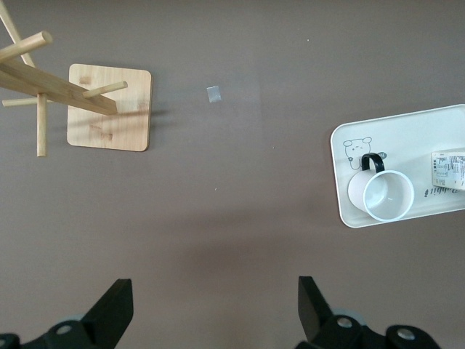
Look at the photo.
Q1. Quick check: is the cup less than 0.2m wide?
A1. yes

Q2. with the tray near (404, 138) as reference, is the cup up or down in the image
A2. down

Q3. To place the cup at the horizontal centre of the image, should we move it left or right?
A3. left

